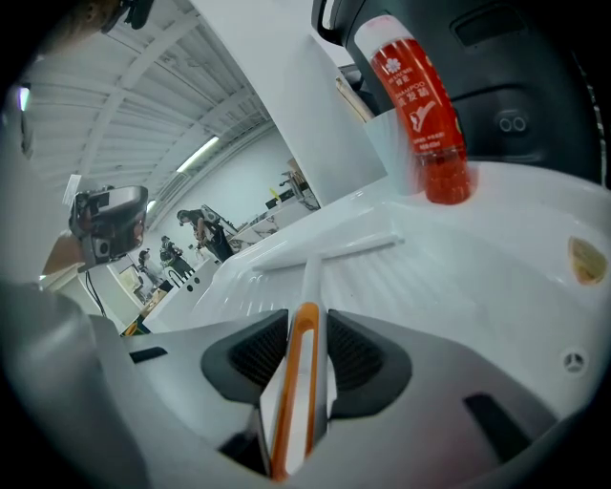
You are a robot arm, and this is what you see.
Ranking pixel x=305, y=154 and pixel x=200, y=159 by depth, the farther comes out as pixel x=200, y=159.
The distance between the lens and pixel x=251, y=350 is 6 centimetres.
For pixel x=187, y=153 versus pixel x=400, y=172, the deeper object is pixel x=187, y=153.
